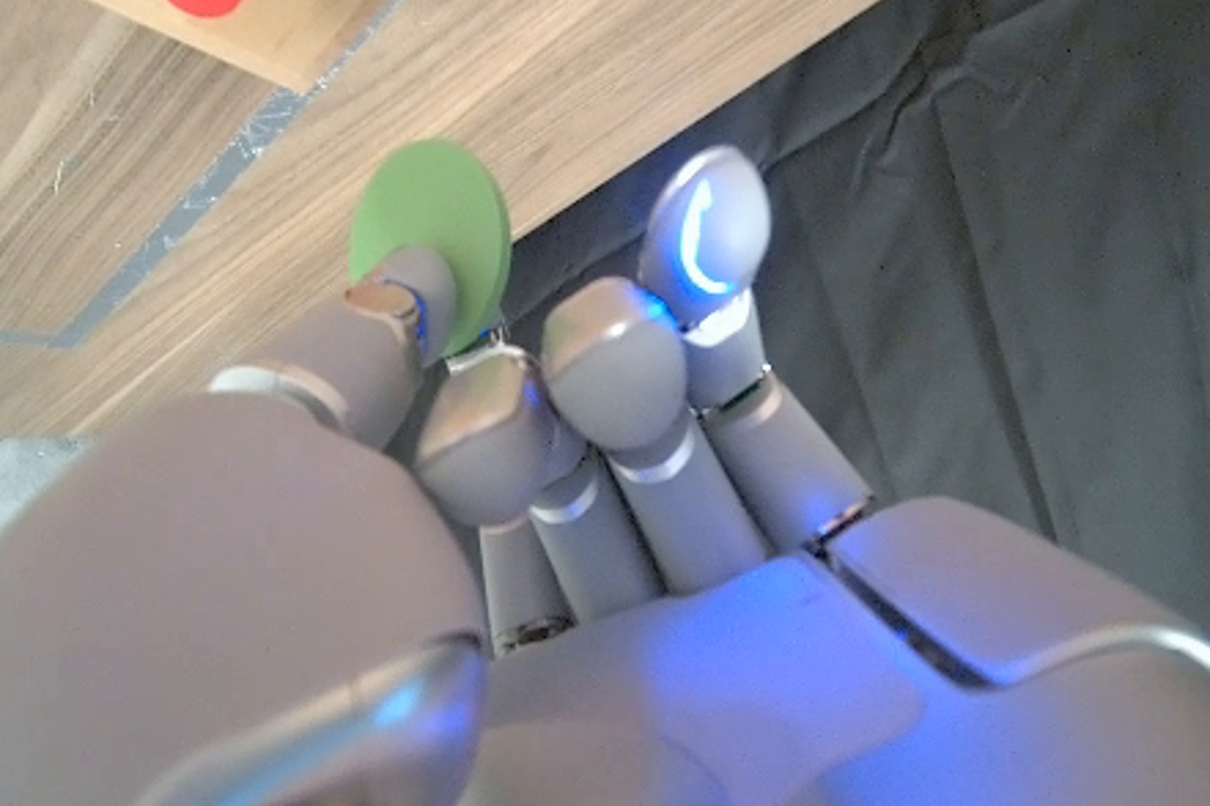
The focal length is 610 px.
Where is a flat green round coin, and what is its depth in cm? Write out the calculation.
Pixel: (429, 217)
Opposite edges: (373, 177), (501, 305)
Size in the image = sqrt((501 - 373)^2 + (305 - 177)^2) = 181 px
Physical size ≈ 3.4 cm
Depth = focal length * physical size / size in the image = 610 * 3.4 / 181 = 11.5 cm
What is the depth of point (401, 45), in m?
0.320
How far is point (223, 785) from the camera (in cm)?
4.0
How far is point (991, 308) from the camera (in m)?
0.456
